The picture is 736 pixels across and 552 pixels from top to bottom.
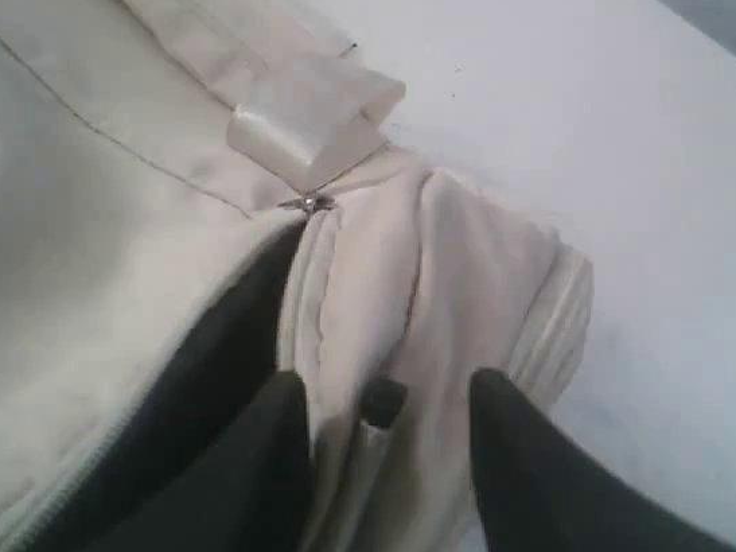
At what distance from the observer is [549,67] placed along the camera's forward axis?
517 millimetres

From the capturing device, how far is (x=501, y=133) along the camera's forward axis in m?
0.482

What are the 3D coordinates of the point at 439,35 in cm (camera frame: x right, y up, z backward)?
(5.4, 18.2, -49.4)

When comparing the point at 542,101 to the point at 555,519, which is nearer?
the point at 555,519

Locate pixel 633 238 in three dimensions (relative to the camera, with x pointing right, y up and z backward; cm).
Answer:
(19.5, 2.7, -48.6)

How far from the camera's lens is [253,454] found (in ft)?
0.296

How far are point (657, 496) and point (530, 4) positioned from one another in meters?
0.379

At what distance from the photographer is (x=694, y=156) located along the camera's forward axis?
0.532 m

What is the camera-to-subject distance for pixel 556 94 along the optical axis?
1.673 ft

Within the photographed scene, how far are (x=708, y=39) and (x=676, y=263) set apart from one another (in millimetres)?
237

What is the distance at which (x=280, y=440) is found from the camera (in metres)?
0.098

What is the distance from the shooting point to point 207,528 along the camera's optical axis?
0.074 m

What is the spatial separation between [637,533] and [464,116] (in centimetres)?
43.4

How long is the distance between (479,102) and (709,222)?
204 millimetres

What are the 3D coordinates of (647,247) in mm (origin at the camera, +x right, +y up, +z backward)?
(206, 21, -488)

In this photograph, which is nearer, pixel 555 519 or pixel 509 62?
pixel 555 519

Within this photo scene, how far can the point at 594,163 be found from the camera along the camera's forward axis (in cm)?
49.8

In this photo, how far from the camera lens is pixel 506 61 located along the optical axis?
0.506 m

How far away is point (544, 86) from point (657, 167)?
10.9 centimetres

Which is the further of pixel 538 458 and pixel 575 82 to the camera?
pixel 575 82
